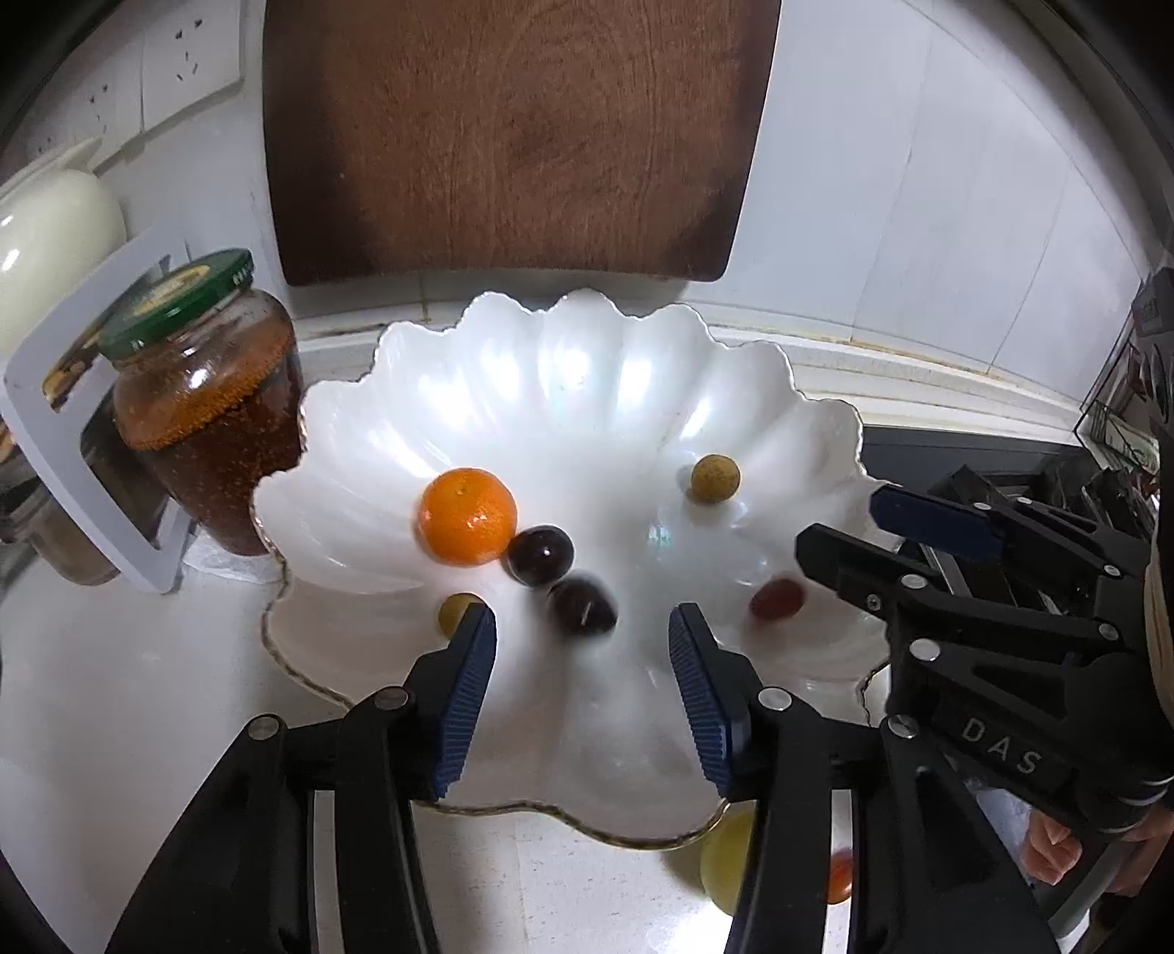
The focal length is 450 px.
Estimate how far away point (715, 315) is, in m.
0.302
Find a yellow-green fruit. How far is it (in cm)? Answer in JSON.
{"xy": [726, 855], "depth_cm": 10.9}
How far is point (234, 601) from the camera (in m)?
0.184
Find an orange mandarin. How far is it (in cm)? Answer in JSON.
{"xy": [467, 515], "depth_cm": 18.5}
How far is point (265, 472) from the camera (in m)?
0.169
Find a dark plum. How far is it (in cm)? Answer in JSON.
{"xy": [582, 605], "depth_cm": 17.1}
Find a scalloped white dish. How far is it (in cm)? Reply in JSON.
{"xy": [587, 382], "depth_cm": 27.8}
